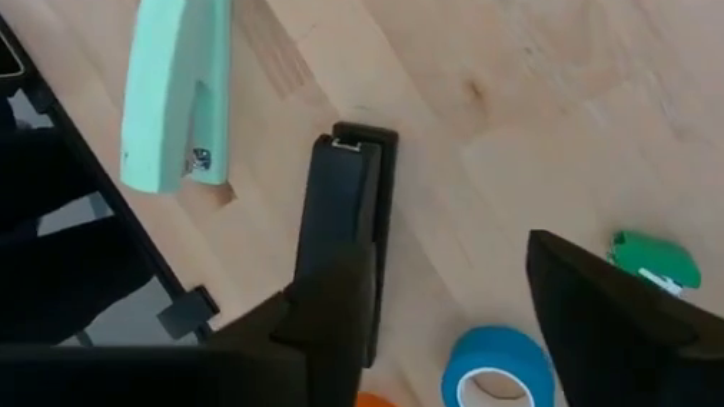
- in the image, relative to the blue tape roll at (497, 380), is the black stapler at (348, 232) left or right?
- left
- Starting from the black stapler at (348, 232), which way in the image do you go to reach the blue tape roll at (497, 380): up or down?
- down
